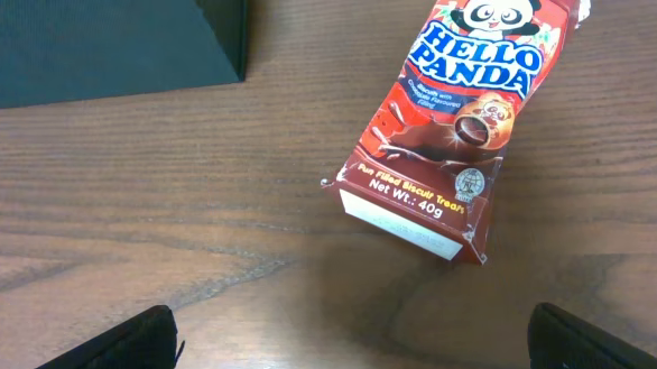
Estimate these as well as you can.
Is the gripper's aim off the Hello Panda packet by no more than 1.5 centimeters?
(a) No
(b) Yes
(a)
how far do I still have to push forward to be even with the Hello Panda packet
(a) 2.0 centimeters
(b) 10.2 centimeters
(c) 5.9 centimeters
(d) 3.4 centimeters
(c)
